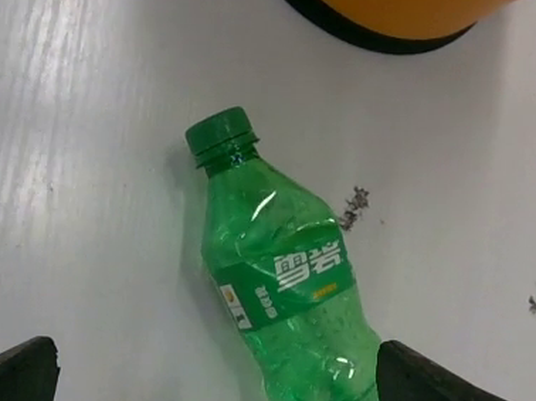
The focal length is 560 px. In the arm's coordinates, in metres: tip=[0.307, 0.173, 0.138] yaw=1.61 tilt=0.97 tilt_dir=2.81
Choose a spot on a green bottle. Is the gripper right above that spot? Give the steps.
Green bottle: pixel (274, 248)
Spot straight below the gripper: (99, 324)
Offset right in the picture ≈ 0.063 m
Offset up in the picture ≈ 0.034 m
Picture right, in the arm's axes = (cos(yaw), sin(yaw)) = (cos(1.61), sin(1.61)) = (-0.039, 0.999)
Picture up, in the arm's axes = (-sin(yaw), cos(yaw)) = (-0.999, -0.039)
Move = offset right × picture right + offset up × picture up = 0.063 × (-0.039, 0.999) + 0.034 × (-0.999, -0.039) = (-0.036, 0.062) m
New position = tip + move = (0.307, 0.173) + (-0.036, 0.062) = (0.271, 0.235) m
Distance to move = √((-0.036)² + 0.062²) = 0.072 m
Lined up (within 0.02 m)? 0.072 ≥ 0.02, so no
